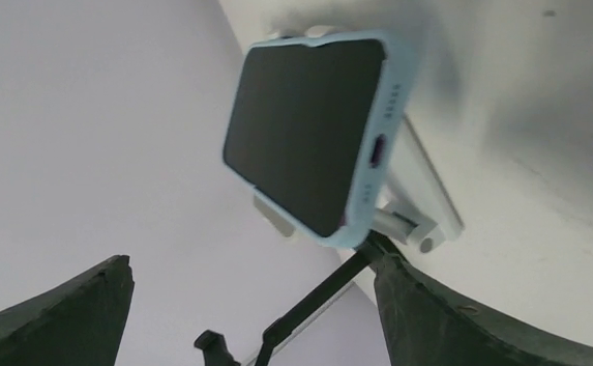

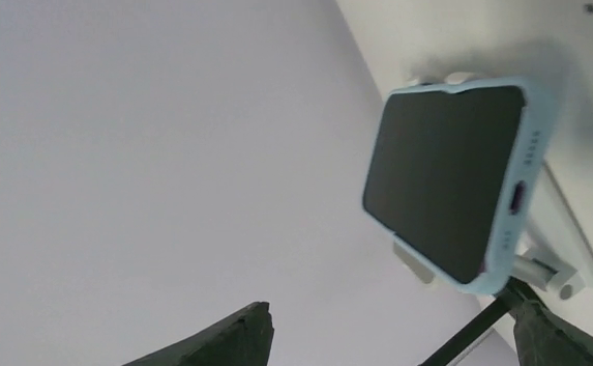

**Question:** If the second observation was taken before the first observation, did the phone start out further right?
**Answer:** yes

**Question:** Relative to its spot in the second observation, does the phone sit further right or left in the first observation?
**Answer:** left

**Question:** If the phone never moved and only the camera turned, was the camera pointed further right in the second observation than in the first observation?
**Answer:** no

